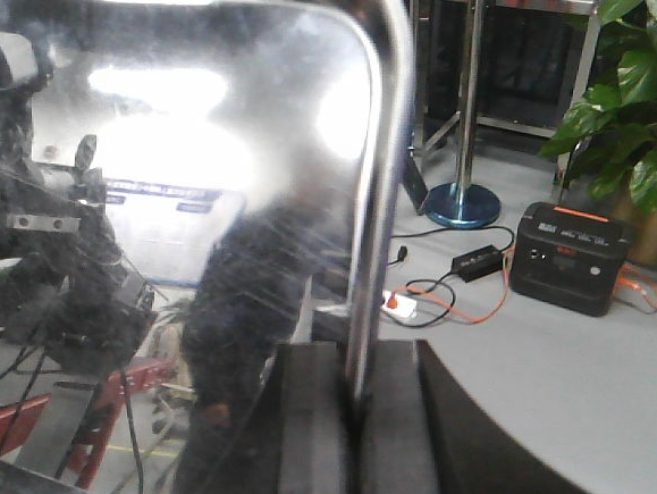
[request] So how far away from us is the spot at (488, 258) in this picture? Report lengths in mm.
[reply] 1857 mm.
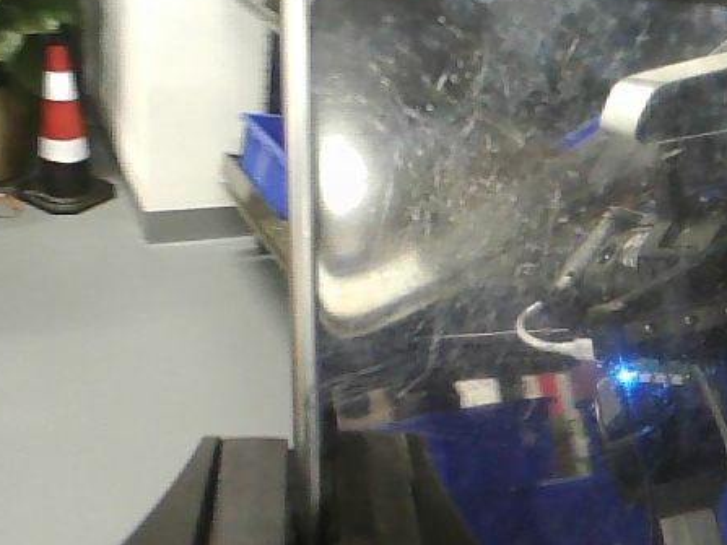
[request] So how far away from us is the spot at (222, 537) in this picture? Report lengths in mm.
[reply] 94 mm.
